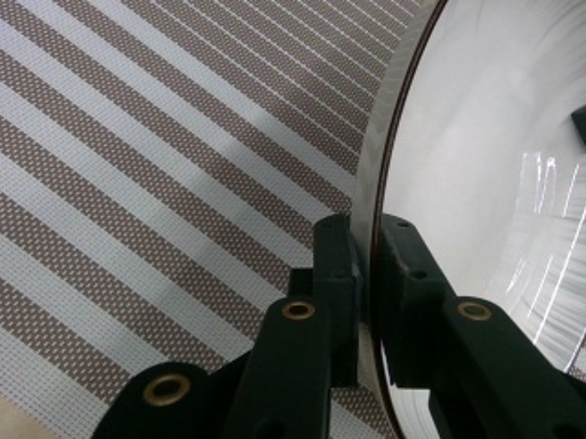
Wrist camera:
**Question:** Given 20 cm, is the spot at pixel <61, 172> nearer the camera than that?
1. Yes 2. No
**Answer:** 1. Yes

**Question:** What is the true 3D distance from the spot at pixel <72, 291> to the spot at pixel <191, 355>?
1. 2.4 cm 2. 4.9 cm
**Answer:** 2. 4.9 cm

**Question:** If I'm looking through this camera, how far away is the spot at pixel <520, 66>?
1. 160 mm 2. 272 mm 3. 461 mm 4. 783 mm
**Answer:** 1. 160 mm

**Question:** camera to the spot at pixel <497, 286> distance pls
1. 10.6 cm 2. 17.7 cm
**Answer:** 2. 17.7 cm

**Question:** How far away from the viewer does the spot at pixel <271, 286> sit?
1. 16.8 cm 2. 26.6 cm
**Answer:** 1. 16.8 cm

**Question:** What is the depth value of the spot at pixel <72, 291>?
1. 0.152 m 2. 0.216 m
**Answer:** 1. 0.152 m

